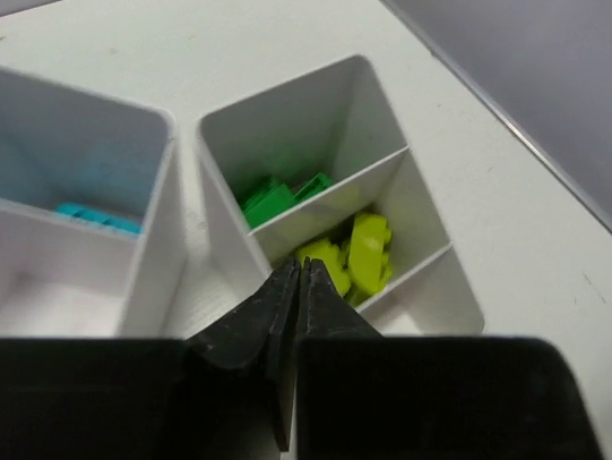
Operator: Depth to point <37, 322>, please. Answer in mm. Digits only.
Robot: 260
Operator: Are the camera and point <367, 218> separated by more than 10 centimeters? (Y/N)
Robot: Y
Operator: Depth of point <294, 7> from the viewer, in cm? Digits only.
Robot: 40.9
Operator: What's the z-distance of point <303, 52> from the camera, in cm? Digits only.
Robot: 38.7
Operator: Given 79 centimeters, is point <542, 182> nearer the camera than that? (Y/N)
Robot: Y
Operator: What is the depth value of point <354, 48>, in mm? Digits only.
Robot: 400
